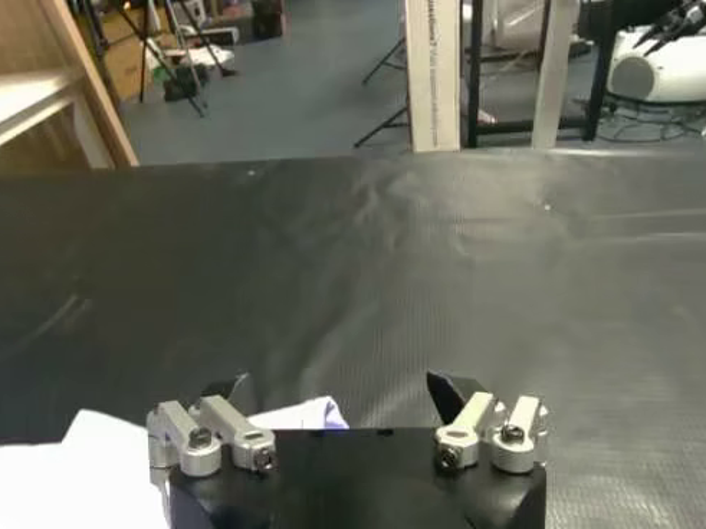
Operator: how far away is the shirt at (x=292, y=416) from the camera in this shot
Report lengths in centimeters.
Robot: 24.7 cm
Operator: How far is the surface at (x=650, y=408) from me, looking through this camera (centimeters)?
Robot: 23.9 cm
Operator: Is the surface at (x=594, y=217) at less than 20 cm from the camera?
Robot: no
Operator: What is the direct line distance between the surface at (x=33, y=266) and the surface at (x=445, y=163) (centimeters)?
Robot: 39.1 cm
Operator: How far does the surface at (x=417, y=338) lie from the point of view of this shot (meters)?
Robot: 0.290 m
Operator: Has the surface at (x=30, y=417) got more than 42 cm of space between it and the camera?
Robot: no
